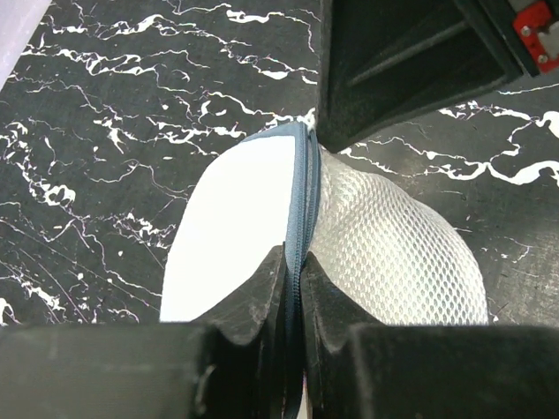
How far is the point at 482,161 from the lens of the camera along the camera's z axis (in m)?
0.283

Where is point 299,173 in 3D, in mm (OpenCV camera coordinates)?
(8, -14, 152)

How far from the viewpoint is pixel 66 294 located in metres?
0.377

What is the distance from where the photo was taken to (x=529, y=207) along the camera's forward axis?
26.4cm

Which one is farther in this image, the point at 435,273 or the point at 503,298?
the point at 503,298

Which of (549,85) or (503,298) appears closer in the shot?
(503,298)

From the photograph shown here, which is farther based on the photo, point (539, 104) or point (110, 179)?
point (110, 179)

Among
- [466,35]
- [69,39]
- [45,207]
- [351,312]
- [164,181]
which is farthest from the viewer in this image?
[69,39]

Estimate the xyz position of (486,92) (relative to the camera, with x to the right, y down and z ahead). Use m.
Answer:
(0.063, -0.036, 0.113)

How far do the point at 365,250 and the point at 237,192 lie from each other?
6.2cm

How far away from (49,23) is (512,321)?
0.610 m

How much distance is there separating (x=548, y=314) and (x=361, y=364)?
27.9 centimetres

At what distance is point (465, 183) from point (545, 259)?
0.076m

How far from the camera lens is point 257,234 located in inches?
6.31

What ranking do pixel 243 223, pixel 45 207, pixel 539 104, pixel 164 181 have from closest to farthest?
pixel 243 223
pixel 539 104
pixel 164 181
pixel 45 207

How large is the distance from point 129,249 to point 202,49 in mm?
218

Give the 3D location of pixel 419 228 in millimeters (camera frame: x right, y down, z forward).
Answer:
(68, 9, 181)

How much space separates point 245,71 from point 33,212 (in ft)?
0.896

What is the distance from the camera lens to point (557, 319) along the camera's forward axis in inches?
9.46

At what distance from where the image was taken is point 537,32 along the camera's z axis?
91mm

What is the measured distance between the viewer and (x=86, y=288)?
37.1cm

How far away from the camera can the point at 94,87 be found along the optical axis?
443 mm

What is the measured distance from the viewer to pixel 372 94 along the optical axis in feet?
0.457
